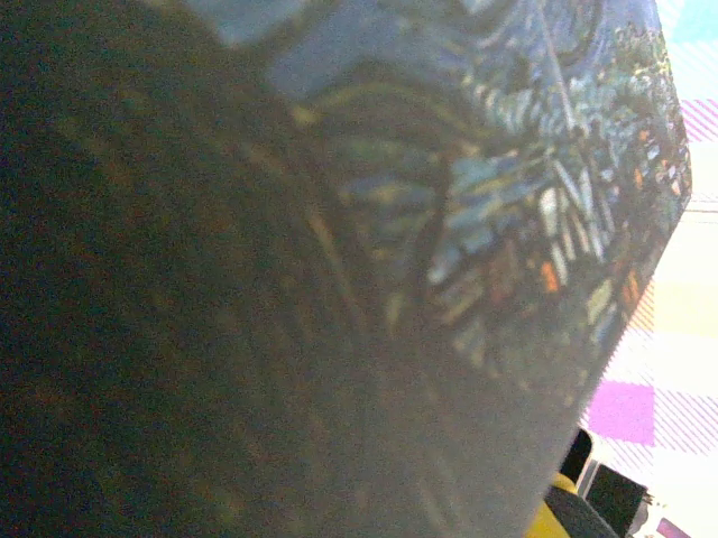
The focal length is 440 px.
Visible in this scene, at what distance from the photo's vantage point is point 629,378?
689 millimetres

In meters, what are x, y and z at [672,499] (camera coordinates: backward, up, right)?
(-0.619, -0.325, 0.454)

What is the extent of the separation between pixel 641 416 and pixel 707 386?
105 mm

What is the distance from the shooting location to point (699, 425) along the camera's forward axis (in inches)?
25.22

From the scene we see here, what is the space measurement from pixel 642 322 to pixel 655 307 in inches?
1.30

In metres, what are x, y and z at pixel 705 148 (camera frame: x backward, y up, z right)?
(-0.610, 0.171, 0.493)

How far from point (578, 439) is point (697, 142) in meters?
0.629

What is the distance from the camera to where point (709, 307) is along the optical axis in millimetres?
691

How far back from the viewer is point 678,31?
1.503 ft

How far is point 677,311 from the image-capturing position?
2.307 feet

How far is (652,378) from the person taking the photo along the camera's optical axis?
0.680m

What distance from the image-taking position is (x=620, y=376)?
0.695m

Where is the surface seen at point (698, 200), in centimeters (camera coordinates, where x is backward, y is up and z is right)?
(-72.1, 11.7, 57.2)

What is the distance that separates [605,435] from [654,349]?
0.524ft

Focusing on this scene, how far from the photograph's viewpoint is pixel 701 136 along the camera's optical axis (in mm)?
589

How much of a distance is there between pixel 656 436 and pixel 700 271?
0.913 feet

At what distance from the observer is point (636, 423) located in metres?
0.665
